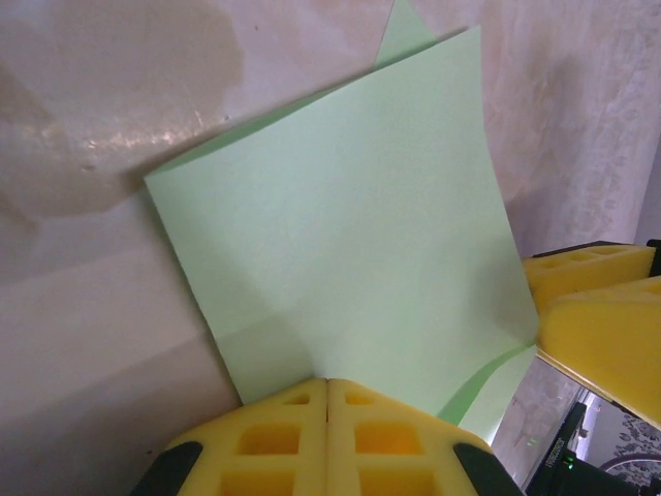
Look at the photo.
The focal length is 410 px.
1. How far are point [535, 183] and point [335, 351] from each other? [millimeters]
133 mm
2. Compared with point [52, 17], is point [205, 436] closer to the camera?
No
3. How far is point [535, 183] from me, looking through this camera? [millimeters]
176 mm
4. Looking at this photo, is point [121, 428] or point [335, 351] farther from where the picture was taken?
Point [335, 351]
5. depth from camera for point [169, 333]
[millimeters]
64 mm
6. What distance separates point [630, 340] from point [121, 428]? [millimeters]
112 mm
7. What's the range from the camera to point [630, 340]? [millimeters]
98 mm
